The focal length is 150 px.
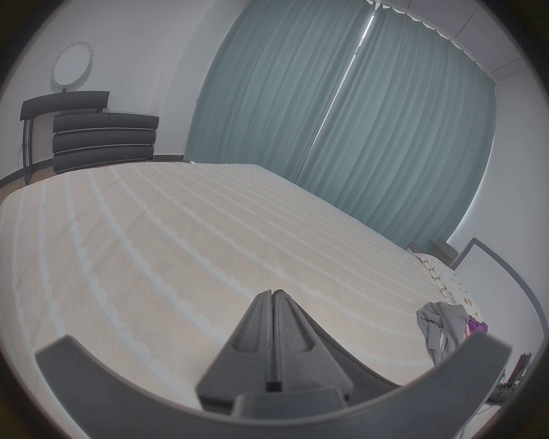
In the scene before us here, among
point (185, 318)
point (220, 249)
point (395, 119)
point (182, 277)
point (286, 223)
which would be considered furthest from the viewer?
point (395, 119)

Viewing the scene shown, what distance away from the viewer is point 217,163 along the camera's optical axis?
5.510ft

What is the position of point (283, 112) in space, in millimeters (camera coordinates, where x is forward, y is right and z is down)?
(1221, 95, -1023)

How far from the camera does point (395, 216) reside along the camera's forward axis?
113.6 centimetres

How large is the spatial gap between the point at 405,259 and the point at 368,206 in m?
0.650

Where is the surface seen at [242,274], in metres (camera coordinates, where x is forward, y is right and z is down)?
(0.240, -0.052, 0.093)

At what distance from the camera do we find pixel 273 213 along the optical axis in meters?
0.496

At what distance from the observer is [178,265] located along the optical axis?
0.650 feet

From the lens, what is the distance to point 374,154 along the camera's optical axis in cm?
105.8

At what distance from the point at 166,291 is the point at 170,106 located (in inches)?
82.70

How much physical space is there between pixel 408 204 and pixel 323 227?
1158 millimetres

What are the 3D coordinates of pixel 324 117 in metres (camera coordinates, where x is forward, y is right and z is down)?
(1.107, 0.454, -0.905)

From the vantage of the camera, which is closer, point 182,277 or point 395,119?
point 182,277

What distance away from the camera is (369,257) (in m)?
0.511

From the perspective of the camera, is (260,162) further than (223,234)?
Yes

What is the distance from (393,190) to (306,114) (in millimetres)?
1046

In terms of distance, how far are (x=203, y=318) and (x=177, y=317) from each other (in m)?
0.032

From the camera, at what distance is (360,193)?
120.9 cm

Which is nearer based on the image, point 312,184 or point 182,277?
point 182,277

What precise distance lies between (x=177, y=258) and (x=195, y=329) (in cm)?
11.5

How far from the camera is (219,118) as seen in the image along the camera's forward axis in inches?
58.15

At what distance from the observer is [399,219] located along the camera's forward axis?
112.5 cm

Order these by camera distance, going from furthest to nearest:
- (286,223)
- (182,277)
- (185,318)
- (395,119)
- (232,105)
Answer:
1. (232,105)
2. (395,119)
3. (286,223)
4. (182,277)
5. (185,318)
